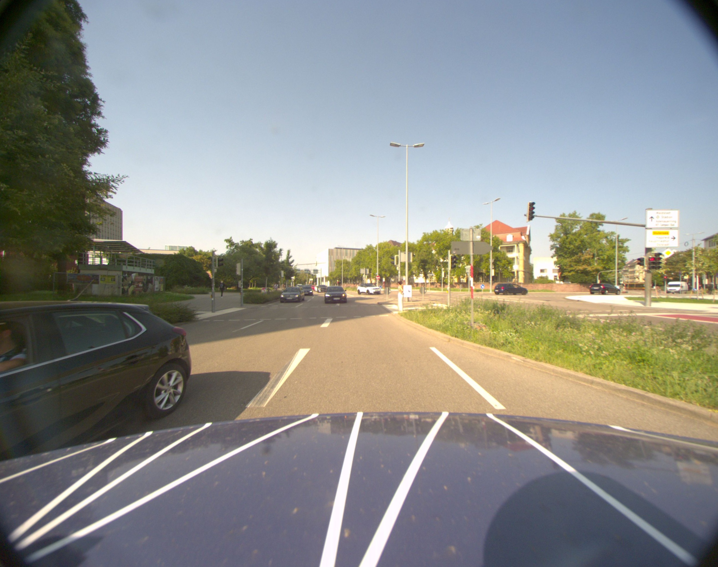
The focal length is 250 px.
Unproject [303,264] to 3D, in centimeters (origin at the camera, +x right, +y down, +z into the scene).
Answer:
(-1034, -403, 4600)

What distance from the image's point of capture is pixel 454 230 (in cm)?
7868

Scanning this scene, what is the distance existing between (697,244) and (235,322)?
1801 inches

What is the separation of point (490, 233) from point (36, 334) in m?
79.6

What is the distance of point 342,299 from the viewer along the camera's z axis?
66.9 ft

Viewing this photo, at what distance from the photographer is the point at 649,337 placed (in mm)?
5295

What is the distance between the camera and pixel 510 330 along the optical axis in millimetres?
6872

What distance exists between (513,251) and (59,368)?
3687 inches

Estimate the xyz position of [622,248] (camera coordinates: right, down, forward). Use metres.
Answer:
(63.95, -9.31, 61.45)

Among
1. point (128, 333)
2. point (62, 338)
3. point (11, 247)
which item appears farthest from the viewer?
point (11, 247)

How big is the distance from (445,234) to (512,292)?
49.3 metres

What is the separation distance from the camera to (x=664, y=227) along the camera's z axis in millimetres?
15696

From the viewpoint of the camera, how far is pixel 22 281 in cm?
2101

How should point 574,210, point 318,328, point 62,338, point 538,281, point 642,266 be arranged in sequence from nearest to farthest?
point 62,338, point 318,328, point 642,266, point 538,281, point 574,210

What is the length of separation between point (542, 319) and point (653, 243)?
1570 centimetres

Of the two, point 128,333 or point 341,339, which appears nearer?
point 128,333

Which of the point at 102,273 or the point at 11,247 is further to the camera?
the point at 102,273

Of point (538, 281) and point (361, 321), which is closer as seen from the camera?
point (361, 321)

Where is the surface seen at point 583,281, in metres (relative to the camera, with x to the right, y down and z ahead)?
(58.35, -1.16, 65.84)

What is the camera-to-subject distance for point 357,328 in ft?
30.8

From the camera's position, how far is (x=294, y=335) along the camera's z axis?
330 inches

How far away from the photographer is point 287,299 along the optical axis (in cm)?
2185

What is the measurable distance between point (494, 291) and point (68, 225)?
3359cm
